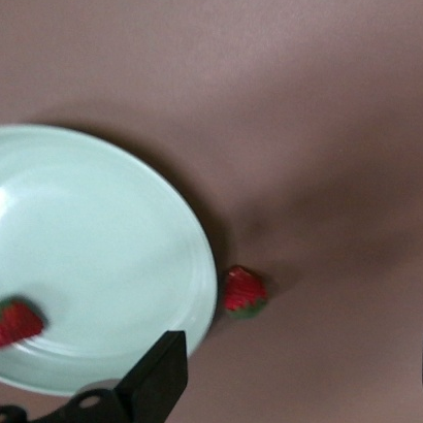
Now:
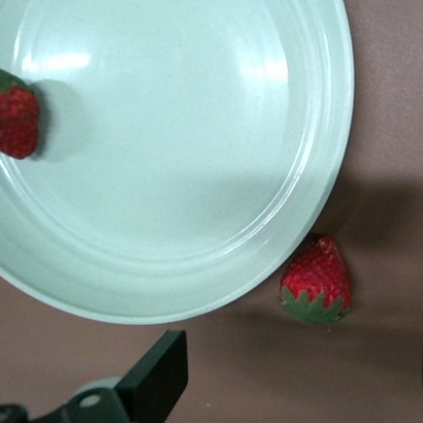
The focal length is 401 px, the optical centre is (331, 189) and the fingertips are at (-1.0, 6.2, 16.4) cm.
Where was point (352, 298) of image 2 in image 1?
[268, 288]
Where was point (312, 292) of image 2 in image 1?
[241, 304]
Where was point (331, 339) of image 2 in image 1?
[274, 313]
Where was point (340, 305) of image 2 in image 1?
[260, 299]
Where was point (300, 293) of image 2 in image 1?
[236, 308]
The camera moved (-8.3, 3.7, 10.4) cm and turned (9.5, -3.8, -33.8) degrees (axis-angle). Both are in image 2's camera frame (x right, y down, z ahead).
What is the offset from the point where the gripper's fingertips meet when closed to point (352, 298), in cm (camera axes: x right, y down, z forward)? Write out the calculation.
Match in image 1: (268, 288)
Lens distortion: small
With the camera's turn undone = (268, 288) rotated by (-9.5, 3.8, 33.8) degrees = (226, 309)
Parallax in x = 226 - 352 = -126 px
Pixels from centre = 226 - 331 = -105 px
Depth = (focal length * move right - pixels from centre * move ahead) / parallax = (401 * (-8.3) - (-105) * 10.4) / (-126) = (-3328.3 - (-1092)) / (-126) = -2236.3 / (-126) = 17.7 cm
Right of the camera = (x - centre x) * depth / focal length = (352 - 331) * 17.7 / 401 = 0.9 cm
Down from the camera = (y - centre y) * depth / focal length = (298 - 189) * 17.7 / 401 = 4.8 cm
From the fingertips = (right, down, depth) - fingertips = (0.9, 4.8, 17.7) - (-1.0, 6.2, 16.4) = (1.9, -1.4, 1.3) cm
Between the fingers? maybe
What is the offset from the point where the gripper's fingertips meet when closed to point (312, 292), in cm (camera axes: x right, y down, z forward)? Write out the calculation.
Match in image 1: (241, 304)
Lens distortion: small
With the camera's turn undone = (241, 304) rotated by (-9.5, 3.8, 33.8) degrees = (194, 307)
Parallax in x = 194 - 312 = -118 px
Pixels from centre = 194 - 331 = -137 px
Depth = (focal length * move right - pixels from centre * move ahead) / parallax = (401 * (-8.3) - (-137) * 10.4) / (-118) = (-3328.3 - (-1424.8)) / (-118) = -1903.5 / (-118) = 16.1 cm
Right of the camera = (x - centre x) * depth / focal length = (312 - 331) * 16.1 / 401 = -0.8 cm
Down from the camera = (y - centre y) * depth / focal length = (292 - 189) * 16.1 / 401 = 4.1 cm
From the fingertips = (right, down, depth) - fingertips = (-0.8, 4.1, 16.1) - (-1.0, 6.2, 16.4) = (0.2, -2.1, -0.3) cm
Between the fingers? no
